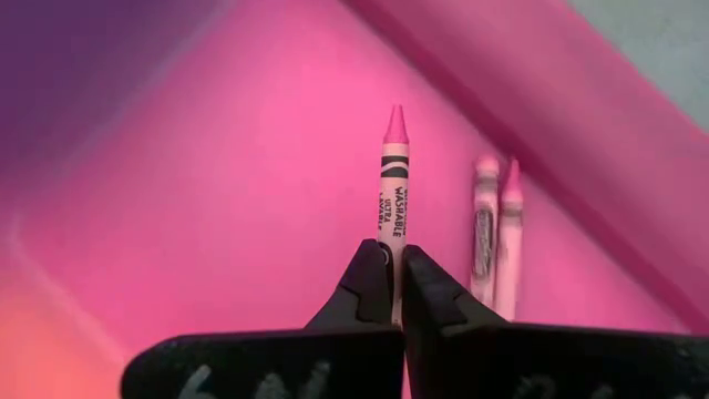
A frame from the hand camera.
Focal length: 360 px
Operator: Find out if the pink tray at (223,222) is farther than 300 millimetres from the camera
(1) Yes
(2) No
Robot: (2) No
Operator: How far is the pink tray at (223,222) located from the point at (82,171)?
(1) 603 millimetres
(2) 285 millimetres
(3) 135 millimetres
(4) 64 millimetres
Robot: (4) 64 millimetres
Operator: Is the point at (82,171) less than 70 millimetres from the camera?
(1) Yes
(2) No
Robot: (2) No
